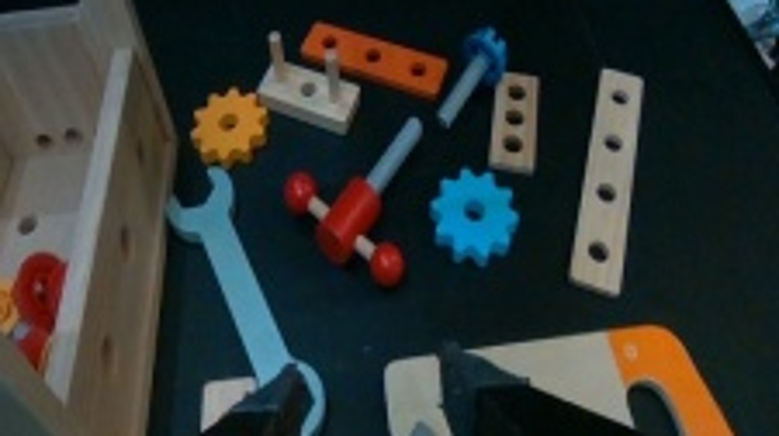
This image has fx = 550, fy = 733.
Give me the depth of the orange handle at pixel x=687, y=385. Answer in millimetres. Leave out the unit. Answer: 292
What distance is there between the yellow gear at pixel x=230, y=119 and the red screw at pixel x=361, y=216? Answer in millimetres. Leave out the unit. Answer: 129
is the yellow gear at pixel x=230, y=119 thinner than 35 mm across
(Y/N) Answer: N
